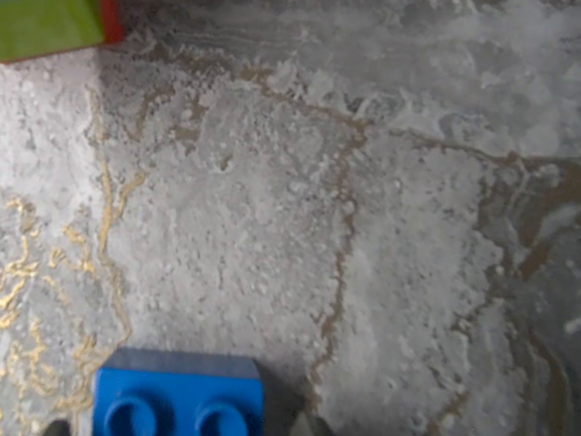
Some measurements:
camera distance: the spot at pixel [126, 303] less than the spot at pixel [112, 382]?
A. Yes
B. No
B.
How far is the spot at pixel [156, 118] from the spot at pixel [172, 336]?
A. 4.8 centimetres
B. 1.6 centimetres
C. 2.8 centimetres
D. 1.0 centimetres
A.
What distance separates the spot at pixel [42, 69] from the camera?
A. 7.4 centimetres
B. 11.2 centimetres
B.
